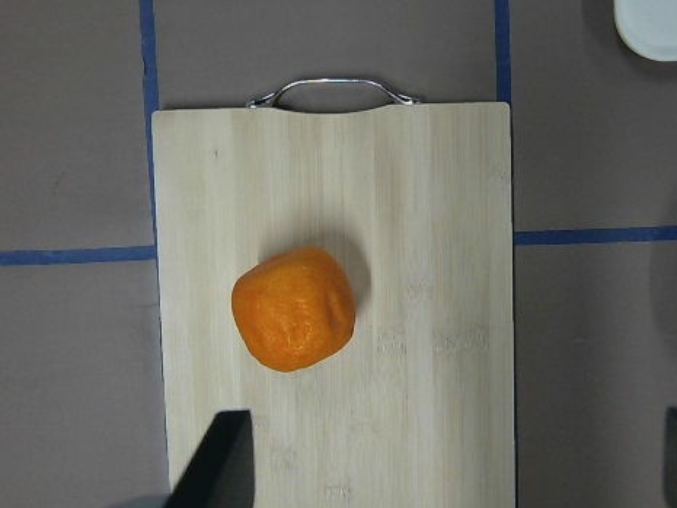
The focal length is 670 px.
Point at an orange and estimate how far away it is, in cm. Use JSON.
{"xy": [294, 300], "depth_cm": 39.5}
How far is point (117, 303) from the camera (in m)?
0.469
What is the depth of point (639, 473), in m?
0.472
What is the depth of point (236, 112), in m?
0.448
